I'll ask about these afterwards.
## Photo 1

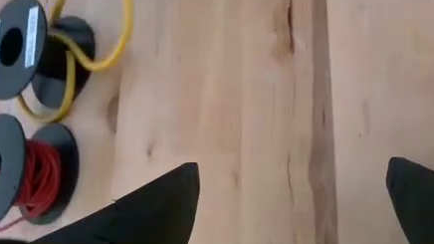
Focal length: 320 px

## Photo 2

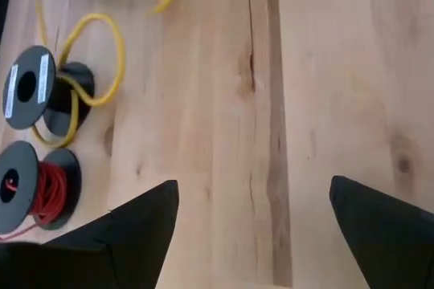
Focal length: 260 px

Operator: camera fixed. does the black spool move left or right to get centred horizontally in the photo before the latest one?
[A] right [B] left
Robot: A
